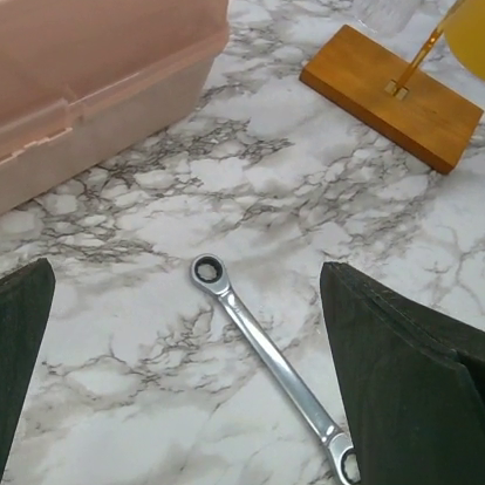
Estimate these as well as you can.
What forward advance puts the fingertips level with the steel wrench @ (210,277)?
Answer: 0.147 m.
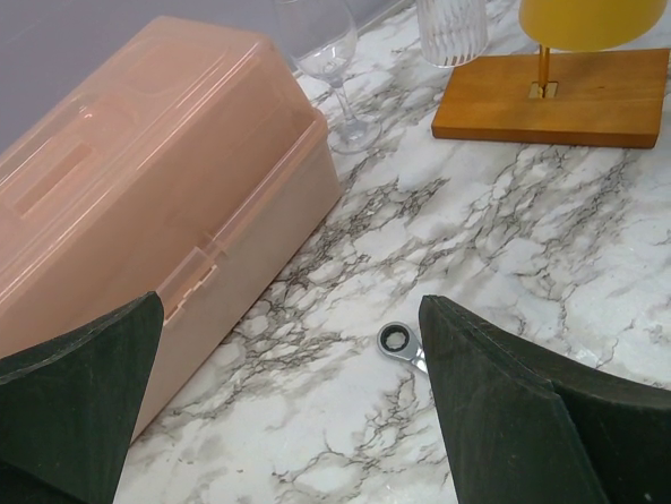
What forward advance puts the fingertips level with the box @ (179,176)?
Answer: 0.189 m.
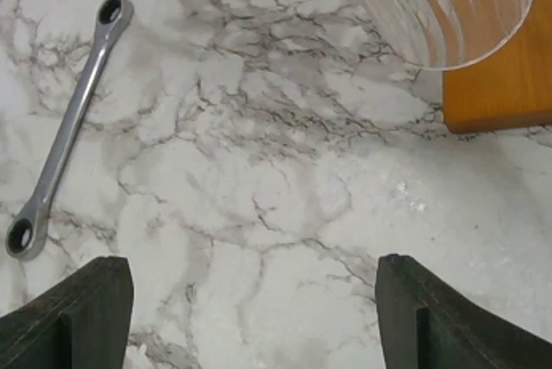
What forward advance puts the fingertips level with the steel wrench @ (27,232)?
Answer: 0.222 m.
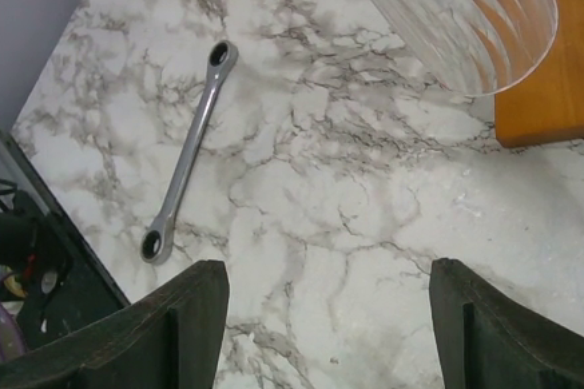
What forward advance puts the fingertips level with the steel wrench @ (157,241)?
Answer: 0.225 m.
